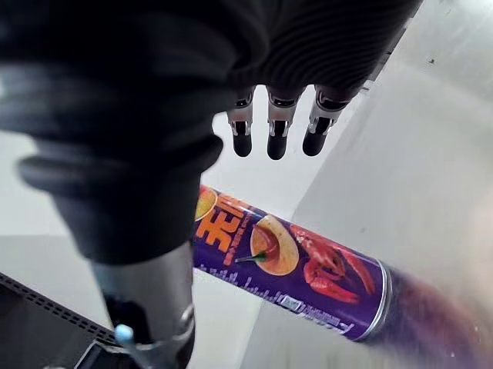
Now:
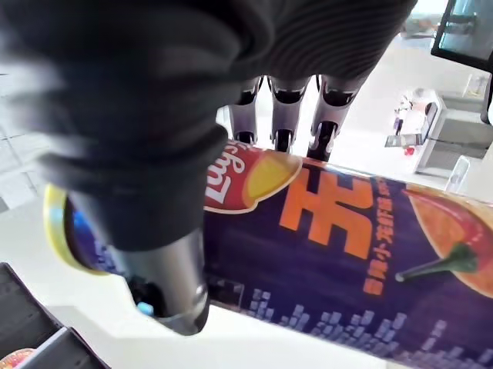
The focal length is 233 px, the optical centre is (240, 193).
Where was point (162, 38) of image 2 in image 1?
on the gripper
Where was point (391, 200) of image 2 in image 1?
moved
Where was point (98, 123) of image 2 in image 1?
on the gripper
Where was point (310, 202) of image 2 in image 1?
moved
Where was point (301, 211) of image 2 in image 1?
moved
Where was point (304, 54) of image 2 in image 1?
on the gripper
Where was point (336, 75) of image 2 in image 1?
on the gripper
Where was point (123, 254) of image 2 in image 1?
on the gripper
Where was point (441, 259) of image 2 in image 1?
moved
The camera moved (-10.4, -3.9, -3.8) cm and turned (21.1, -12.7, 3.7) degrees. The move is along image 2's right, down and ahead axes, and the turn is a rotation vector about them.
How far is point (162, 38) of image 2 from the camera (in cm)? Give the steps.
Same point in image 1: it moves with the camera, so can't triangulate
Depth ~ 4.1 cm
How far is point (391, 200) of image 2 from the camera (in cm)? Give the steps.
Same point in image 1: it moved, so can't triangulate
Depth ~ 9.9 cm
